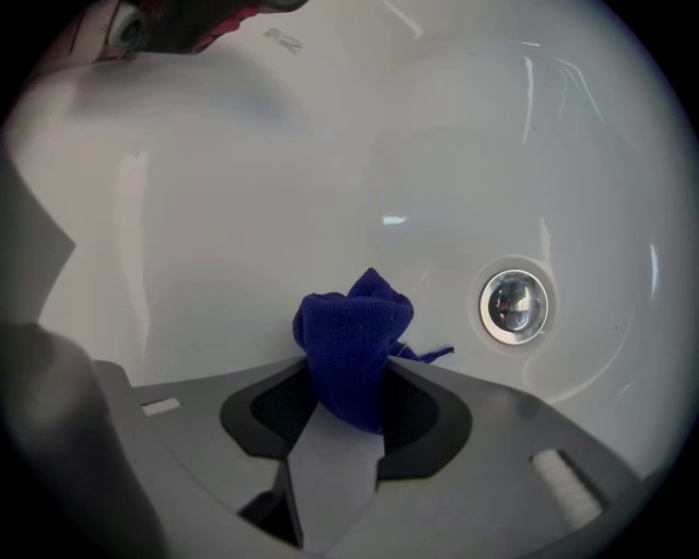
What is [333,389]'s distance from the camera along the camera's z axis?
0.076m

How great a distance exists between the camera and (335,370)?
0.073 meters

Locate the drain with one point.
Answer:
(513, 305)

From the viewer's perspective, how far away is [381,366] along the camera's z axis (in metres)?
0.076

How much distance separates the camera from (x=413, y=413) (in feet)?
0.187

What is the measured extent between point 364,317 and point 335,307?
0.045 ft

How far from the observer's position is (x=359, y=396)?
7.5cm

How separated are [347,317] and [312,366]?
34 mm

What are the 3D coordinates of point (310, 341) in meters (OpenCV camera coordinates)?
(-0.019, 0.032, 0.078)

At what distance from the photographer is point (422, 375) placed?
62 mm

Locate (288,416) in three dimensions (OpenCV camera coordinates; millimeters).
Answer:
(-30, 69, 64)

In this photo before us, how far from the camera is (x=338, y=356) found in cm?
7.2

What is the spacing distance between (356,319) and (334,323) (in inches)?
0.41

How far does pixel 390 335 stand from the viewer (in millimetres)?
77

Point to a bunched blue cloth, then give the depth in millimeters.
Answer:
[355,340], 72 millimeters

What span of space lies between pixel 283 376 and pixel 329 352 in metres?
0.025
